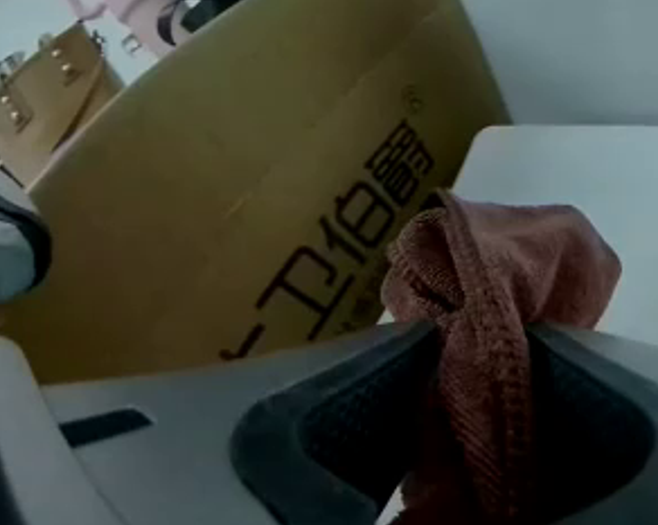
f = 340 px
depth at the cloth at (x=494, y=289) - 94 mm
estimated 3D distance, the cloth at (x=494, y=289) to the surface at (x=600, y=12) - 218 mm
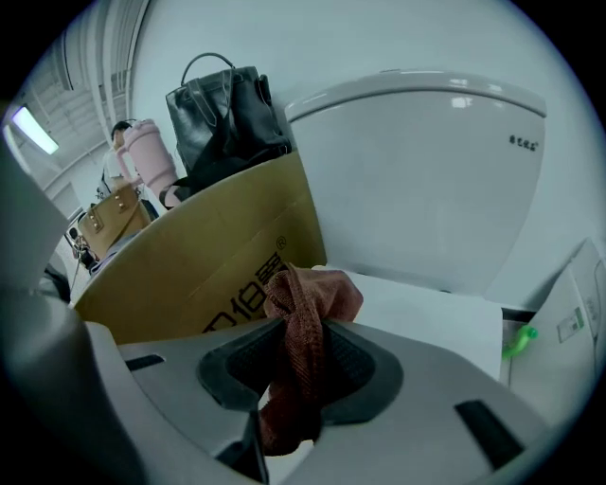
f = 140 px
depth at the lid at (x=425, y=317) - 150 mm
estimated 3D distance, the surface at (x=280, y=290) to the lid at (x=425, y=317) - 204 mm
